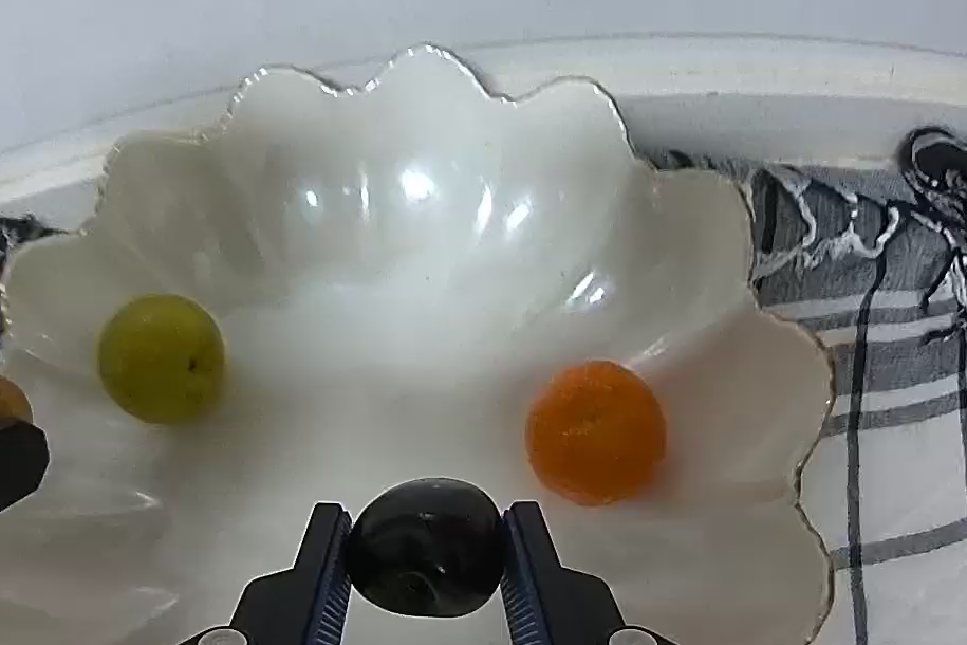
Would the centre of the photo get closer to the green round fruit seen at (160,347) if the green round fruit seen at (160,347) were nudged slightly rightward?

yes

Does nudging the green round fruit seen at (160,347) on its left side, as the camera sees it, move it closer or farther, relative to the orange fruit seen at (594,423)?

closer

